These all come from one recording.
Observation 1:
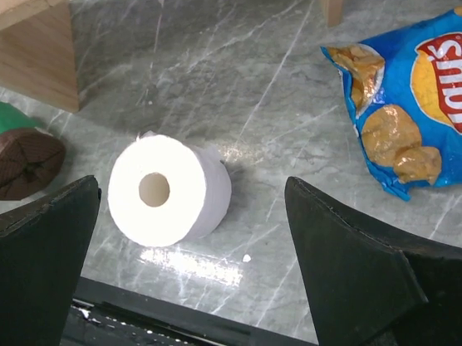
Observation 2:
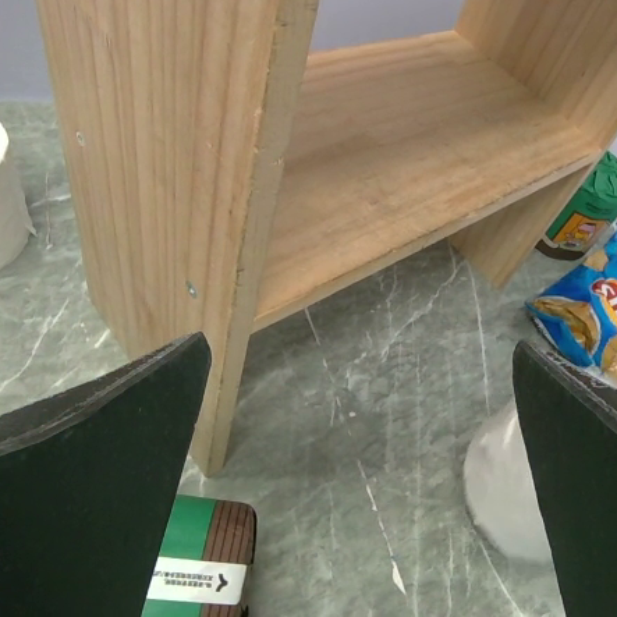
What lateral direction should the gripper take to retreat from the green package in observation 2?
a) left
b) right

b)

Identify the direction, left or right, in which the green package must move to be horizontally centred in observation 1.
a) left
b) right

b)

